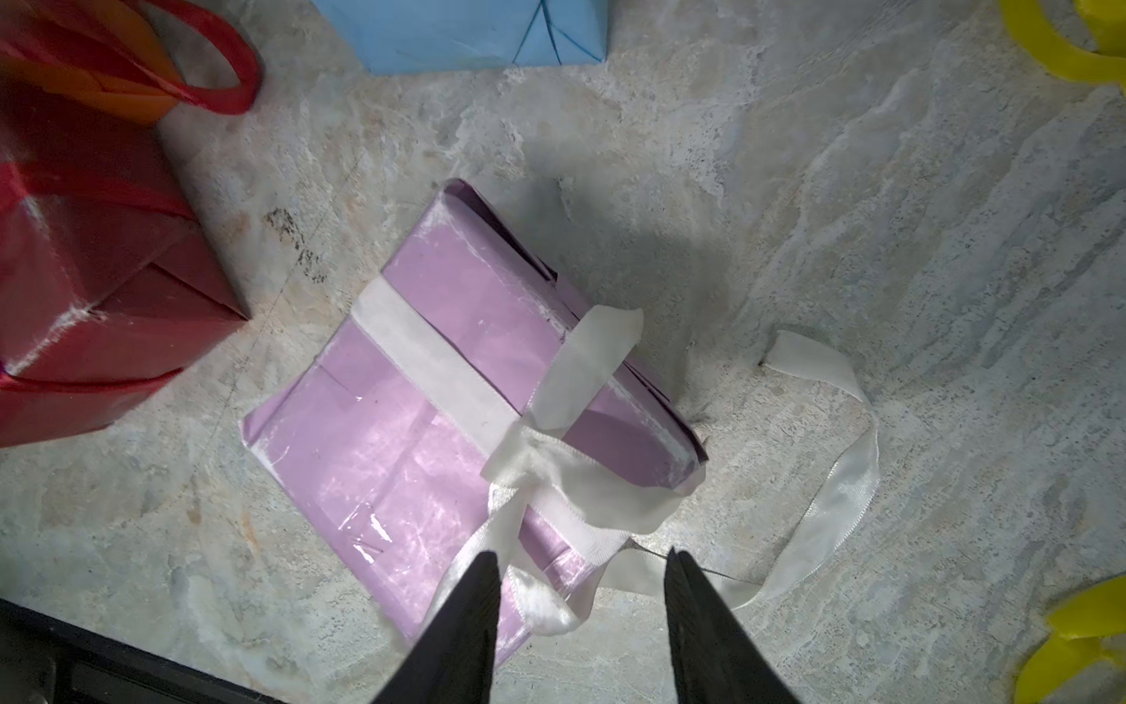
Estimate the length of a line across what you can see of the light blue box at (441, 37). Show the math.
True size ≈ 14.0 cm
Endpoints: (343, 37), (606, 37)
Size in the image = 606 - 343 = 263 px
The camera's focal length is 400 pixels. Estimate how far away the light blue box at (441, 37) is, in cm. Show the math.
Depth = focal length × true size / size in the image = 400 × 14.0 / 263 = 21.3 cm
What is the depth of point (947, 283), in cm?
20.3
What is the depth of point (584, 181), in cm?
22.8
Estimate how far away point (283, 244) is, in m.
0.25
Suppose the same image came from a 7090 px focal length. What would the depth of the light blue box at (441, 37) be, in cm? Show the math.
Depth = focal length × true size / size in the image = 7090 × 14.0 / 263 = 377.4 cm
